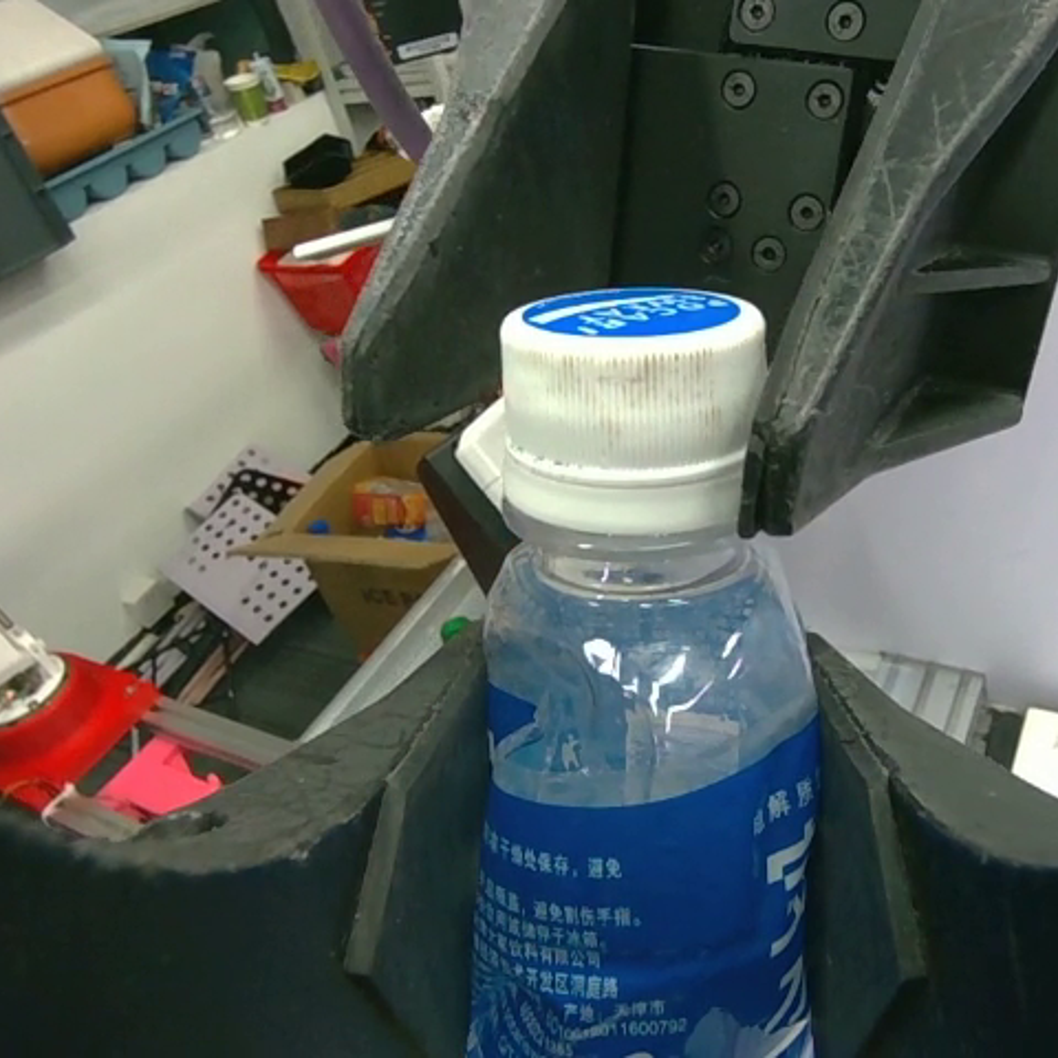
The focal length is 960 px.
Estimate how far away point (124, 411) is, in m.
2.251
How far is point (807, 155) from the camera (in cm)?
16.0
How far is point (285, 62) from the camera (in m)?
2.789
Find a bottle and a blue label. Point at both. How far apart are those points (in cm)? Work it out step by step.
Bottle: pixel (653, 706), depth ≈ 10.0 cm
Blue label: pixel (640, 309), depth ≈ 10.3 cm
Gap across the image ≈ 4.2 cm
Depth gap = 10.3 − 10.0 = 0.3 cm
Straight-line distance = √(gap across the image² + depth gap²) = √(4.2² + 0.3²) = 4.2 cm
